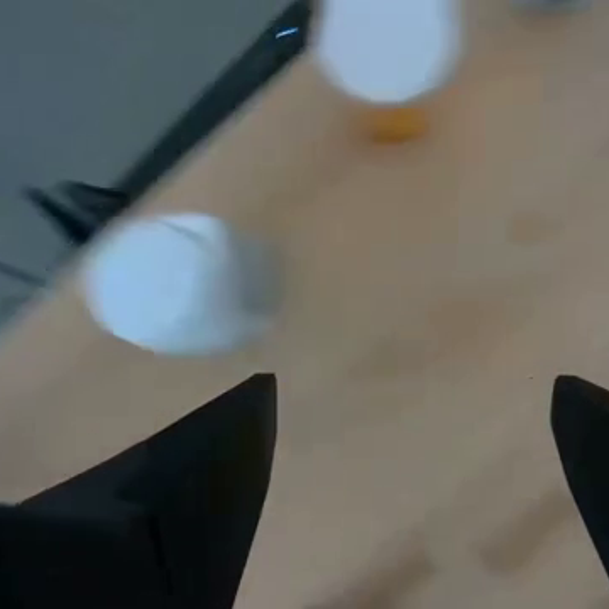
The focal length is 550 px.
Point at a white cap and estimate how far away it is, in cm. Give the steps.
Position in the image: (388, 39)
Endpoints: (317, 52), (459, 52)
Apparent size = 459 − 317 = 142 px
Actual size ≈ 4.6 cm
Distance = focal length × actual size / apparent size = 550 × 4.6 / 142 = 17.8 cm
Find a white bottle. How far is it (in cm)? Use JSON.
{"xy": [180, 278], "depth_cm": 16.8}
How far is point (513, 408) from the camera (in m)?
0.246
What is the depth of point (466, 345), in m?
0.247
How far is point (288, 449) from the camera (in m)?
0.255
